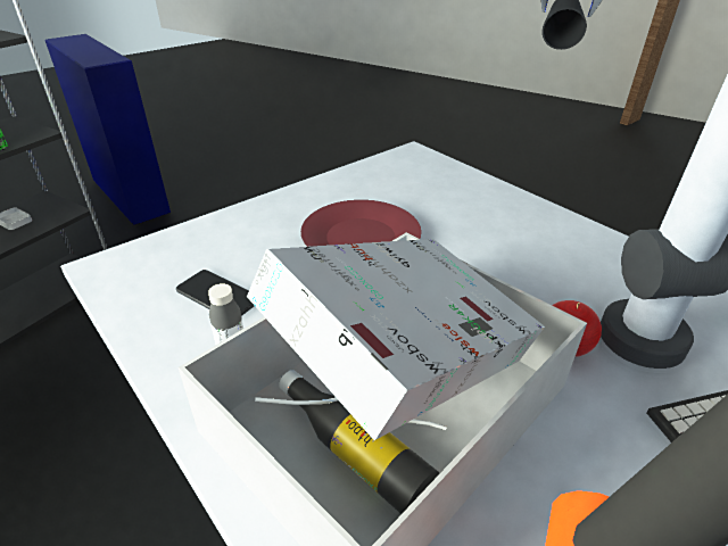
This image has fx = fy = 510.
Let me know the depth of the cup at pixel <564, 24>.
102.2 cm

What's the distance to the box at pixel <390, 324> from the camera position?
47.1 cm

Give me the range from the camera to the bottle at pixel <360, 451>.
57.3 cm

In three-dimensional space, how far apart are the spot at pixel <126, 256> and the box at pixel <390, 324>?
68.7 cm

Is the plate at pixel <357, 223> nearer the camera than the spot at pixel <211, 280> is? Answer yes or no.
No

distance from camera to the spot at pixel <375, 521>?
56.3 cm

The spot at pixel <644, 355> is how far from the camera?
73.4 cm

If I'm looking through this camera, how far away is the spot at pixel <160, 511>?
122.6 cm

